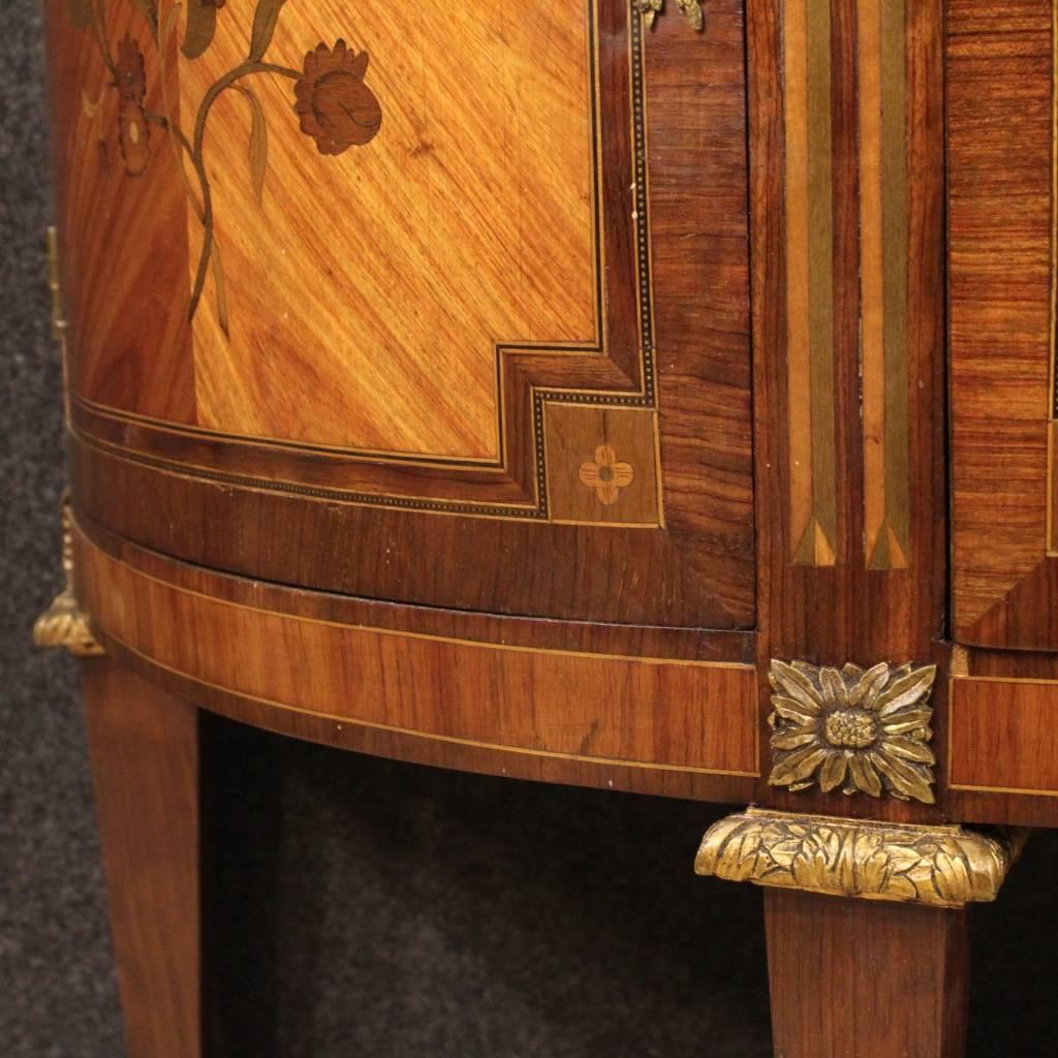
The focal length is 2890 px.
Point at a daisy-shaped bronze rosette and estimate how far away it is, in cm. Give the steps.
Location: (852, 728)
Edge pixels: (770, 715), (927, 743)
Size in pixels = √((927 − 770)² + (743 − 715)²) = 159 px
Real size ≈ 4.8 cm
Distance = focal length × real size / size in pixels = 2890 × 4.8 / 159 = 87.2 cm
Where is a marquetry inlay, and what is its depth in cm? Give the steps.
Location: (602, 465)
Edge pixels: (558, 403), (643, 525)
Size in pixels = √((643 − 558)² + (525 − 403)²) = 149 px
Real size ≈ 4.6 cm
Distance = focal length × real size / size in pixels = 2890 × 4.6 / 149 = 89.2 cm
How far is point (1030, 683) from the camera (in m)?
0.87
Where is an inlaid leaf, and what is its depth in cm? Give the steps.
Location: (256, 144)
Edge pixels: (250, 89), (260, 204)
Size in pixels = √((260 − 250)² + (204 − 89)²) = 115 px
Real size ≈ 3.7 cm
Distance = focal length × real size / size in pixels = 2890 × 3.7 / 115 = 93.0 cm
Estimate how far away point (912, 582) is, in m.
0.87
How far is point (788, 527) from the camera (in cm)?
88.0
